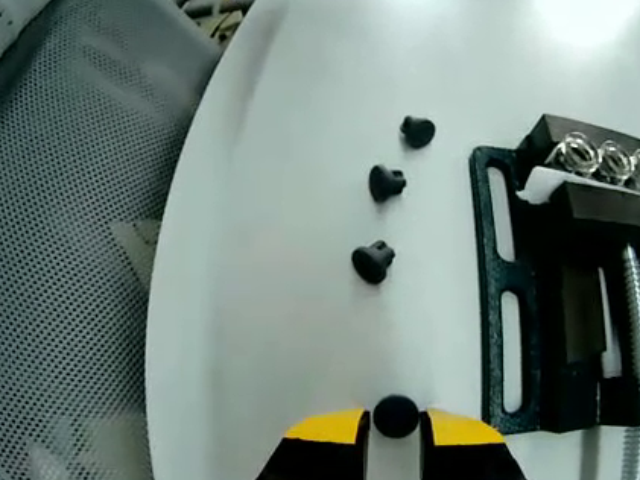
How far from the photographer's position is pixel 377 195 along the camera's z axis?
6.22 inches

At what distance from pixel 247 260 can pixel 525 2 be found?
0.39 metres

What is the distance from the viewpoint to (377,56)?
0.688 ft

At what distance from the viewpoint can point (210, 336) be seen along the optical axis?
15.2cm

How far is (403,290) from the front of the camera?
0.471ft

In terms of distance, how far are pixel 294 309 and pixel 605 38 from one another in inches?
16.82

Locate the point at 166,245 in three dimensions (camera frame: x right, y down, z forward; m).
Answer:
(-0.092, 0.002, 0.177)

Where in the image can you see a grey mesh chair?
[25,252]

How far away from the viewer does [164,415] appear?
141 millimetres

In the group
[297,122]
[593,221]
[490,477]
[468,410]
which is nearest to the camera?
[490,477]

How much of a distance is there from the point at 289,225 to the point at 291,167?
0.118ft

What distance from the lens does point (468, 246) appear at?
0.478 ft

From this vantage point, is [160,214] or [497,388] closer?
[497,388]

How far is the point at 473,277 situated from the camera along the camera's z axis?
0.458 feet

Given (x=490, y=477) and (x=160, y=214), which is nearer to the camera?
(x=490, y=477)

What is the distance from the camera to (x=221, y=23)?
4.365 ft

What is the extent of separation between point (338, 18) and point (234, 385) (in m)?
0.29

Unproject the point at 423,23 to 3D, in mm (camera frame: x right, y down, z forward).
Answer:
(77, -190, 224)
